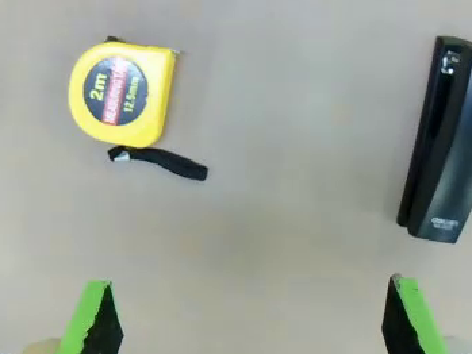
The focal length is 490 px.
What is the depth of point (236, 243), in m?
0.303
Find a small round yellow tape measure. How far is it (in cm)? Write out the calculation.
Position in the image: (119, 79)
Edge pixels: (111, 142), (126, 43)
Size in pixels = √((126 - 111)² + (142 - 43)²) = 100 px
Physical size ≈ 5.7 cm
Distance = focal length · physical size / size in pixels = 490 · 5.7 / 100 = 27.9 cm
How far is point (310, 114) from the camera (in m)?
0.290
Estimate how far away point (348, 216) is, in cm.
29.8
